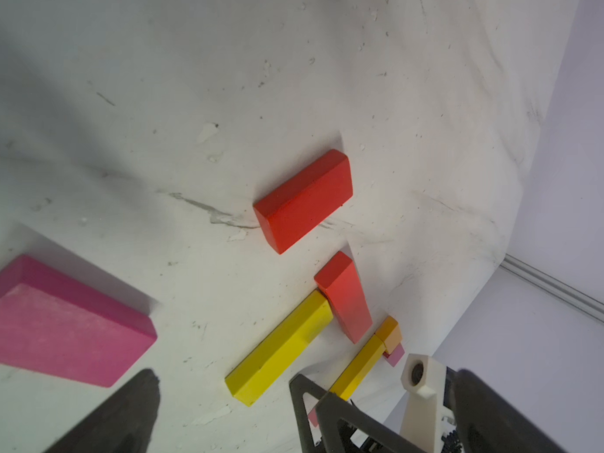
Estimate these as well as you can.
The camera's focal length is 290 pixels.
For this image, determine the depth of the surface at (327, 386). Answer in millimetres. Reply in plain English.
Maybe 347mm.

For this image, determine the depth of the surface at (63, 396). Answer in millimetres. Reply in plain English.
Maybe 139mm.

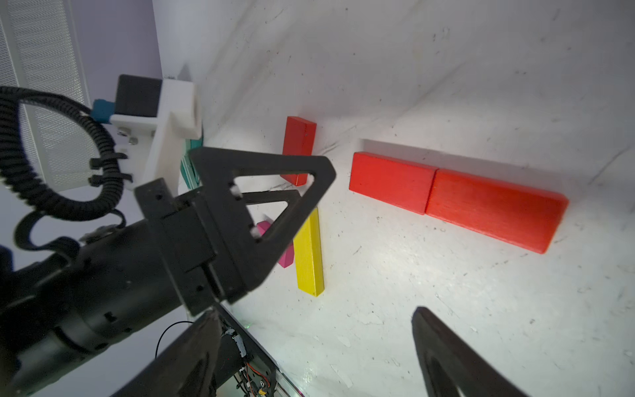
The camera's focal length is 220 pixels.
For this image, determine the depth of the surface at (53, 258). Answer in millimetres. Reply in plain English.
Maybe 111mm.

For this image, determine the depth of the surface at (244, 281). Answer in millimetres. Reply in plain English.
Maybe 98mm.

